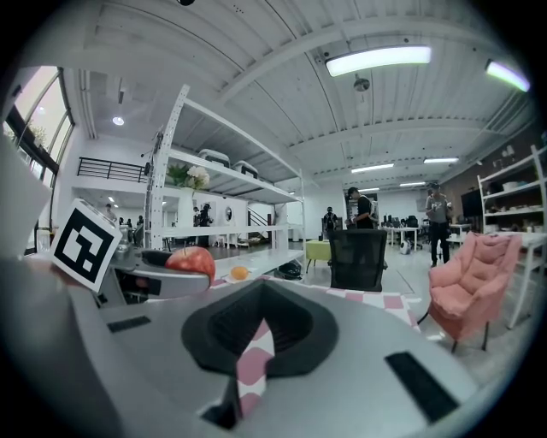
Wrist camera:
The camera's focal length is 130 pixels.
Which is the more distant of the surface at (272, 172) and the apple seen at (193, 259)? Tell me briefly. My answer is the surface at (272, 172).
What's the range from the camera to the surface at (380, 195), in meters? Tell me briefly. Around 4.14 m.
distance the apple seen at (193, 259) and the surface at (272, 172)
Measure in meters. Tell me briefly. Approximately 1.91 m.
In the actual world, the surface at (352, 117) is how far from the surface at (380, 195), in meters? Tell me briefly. Just about 3.89 m.
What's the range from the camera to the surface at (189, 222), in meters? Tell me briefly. Approximately 0.69 m.
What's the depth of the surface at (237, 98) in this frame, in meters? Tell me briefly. I'd say 1.46 m.
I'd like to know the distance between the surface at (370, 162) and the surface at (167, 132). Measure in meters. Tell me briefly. About 4.74 m apart.
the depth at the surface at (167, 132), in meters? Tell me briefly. It's 0.52 m away.
